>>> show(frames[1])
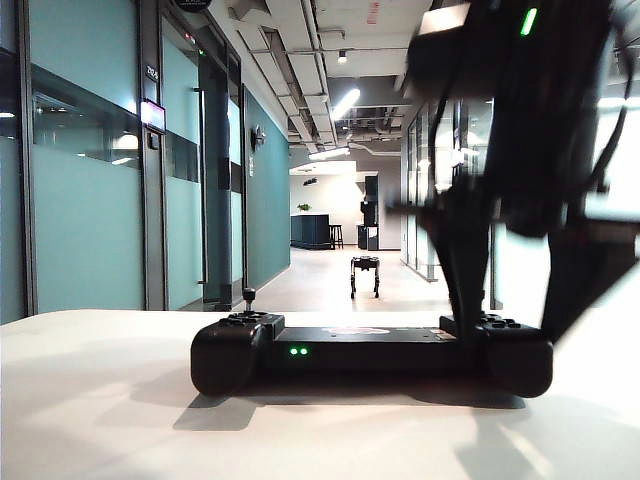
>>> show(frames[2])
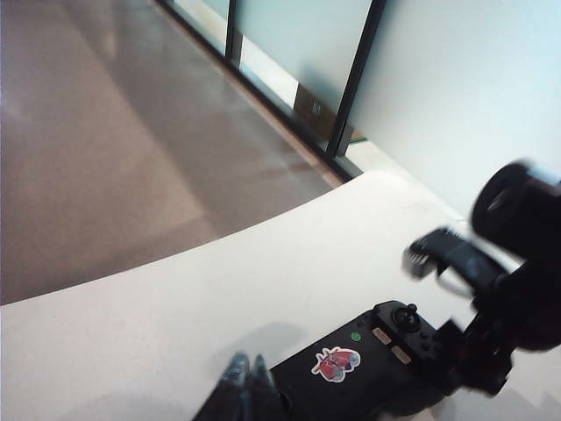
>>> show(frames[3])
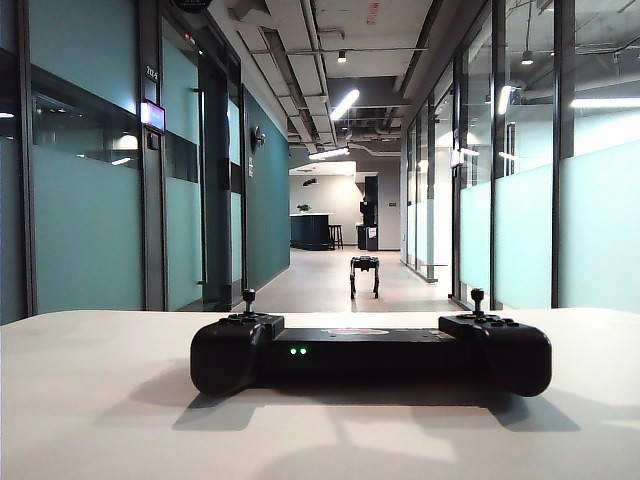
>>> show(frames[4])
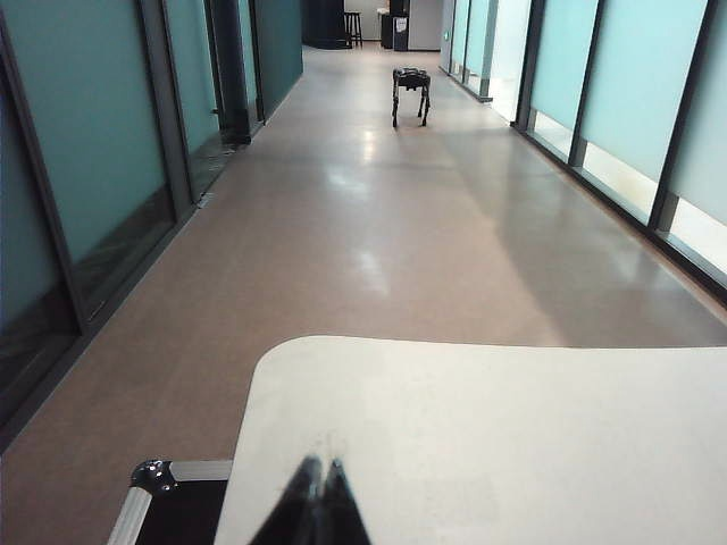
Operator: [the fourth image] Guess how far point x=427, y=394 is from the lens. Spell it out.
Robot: Thirty-six centimetres.
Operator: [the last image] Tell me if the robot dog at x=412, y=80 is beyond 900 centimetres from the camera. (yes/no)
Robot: No.
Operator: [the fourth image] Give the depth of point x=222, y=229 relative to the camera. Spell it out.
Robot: Two hundred forty-nine centimetres.
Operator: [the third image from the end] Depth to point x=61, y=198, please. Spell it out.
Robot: One hundred forty-eight centimetres.
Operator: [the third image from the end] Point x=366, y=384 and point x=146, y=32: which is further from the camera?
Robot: Point x=146, y=32.
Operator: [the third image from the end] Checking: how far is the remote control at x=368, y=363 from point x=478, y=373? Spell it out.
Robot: Nine centimetres.
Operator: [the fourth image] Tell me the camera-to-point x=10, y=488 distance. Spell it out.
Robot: One hundred sixteen centimetres.
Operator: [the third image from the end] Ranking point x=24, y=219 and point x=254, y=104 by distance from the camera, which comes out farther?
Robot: Point x=254, y=104.
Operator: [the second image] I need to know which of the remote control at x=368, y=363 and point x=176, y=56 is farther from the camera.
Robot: Point x=176, y=56.
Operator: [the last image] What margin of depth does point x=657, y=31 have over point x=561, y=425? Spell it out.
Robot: Two hundred eight centimetres.
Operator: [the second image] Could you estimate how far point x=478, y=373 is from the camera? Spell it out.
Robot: Thirty-four centimetres.
